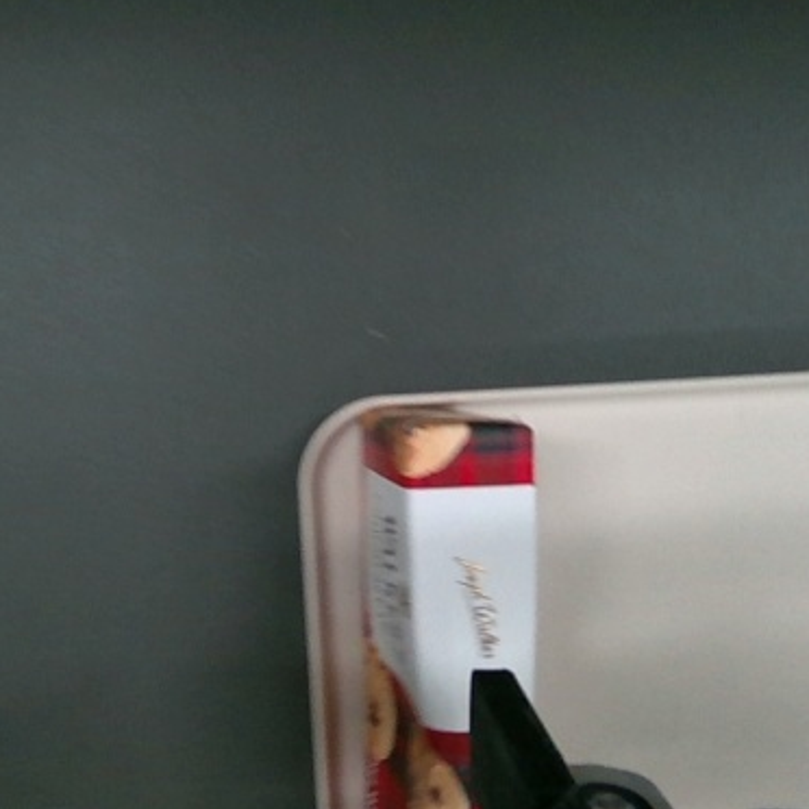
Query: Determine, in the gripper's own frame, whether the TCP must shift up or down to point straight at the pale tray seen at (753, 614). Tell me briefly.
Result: Go down.
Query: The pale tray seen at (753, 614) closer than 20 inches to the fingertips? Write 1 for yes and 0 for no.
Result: 1
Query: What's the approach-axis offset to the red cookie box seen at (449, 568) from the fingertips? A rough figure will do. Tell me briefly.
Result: Approx. 3 inches.
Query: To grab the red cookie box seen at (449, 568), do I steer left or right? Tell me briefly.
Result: That's right.
